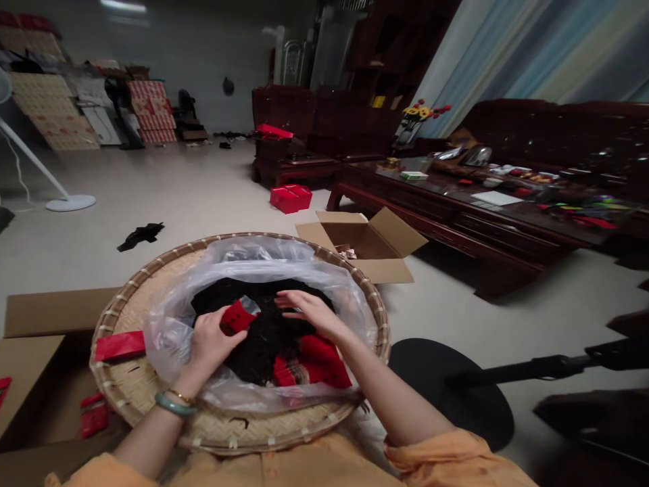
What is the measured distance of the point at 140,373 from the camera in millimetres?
359

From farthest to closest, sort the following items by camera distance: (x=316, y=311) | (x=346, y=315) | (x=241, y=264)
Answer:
1. (x=346, y=315)
2. (x=241, y=264)
3. (x=316, y=311)

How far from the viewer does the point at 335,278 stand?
1.861 feet

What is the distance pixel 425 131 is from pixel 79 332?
3805 mm

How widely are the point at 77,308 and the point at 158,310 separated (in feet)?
1.312

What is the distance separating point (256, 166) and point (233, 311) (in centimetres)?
229.0

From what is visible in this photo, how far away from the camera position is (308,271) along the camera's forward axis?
525 millimetres

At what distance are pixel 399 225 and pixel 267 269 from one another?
0.839m

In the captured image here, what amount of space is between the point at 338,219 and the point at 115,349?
124.9cm

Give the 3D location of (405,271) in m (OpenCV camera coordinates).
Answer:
(0.337, 0.163, 1.062)

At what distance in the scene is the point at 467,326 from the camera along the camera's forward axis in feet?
5.100

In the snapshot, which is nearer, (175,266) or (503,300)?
(175,266)

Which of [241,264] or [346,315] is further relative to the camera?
[346,315]

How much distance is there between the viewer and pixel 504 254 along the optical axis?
52.80 inches

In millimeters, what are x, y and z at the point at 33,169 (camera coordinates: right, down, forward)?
(-2134, -739, 1069)

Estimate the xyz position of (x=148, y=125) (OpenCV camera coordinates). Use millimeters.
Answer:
(-3387, -3082, 3379)

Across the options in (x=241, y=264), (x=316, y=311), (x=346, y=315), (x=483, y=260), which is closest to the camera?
(x=316, y=311)

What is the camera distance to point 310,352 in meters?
0.458

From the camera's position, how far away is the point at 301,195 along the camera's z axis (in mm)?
1833

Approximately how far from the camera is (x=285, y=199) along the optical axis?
1.749m

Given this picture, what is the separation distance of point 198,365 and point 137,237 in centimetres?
136.0

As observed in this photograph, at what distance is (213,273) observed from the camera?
0.402 m
